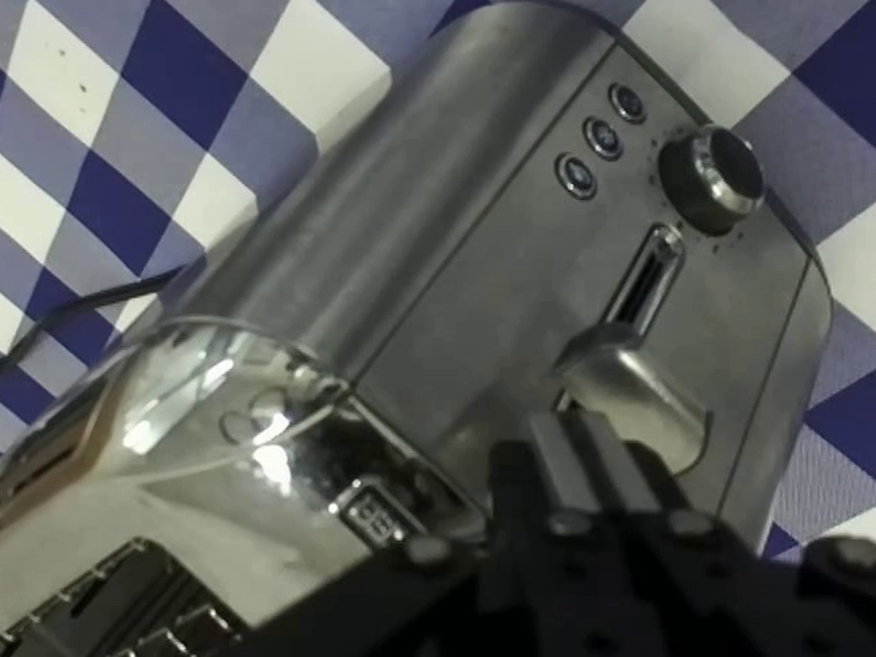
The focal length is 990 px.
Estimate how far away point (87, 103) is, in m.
0.407
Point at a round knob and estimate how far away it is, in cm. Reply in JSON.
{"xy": [713, 179], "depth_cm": 25.7}
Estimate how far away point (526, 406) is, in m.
0.202
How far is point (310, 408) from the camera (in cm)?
18.3
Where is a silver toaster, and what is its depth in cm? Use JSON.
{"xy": [449, 246], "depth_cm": 21.3}
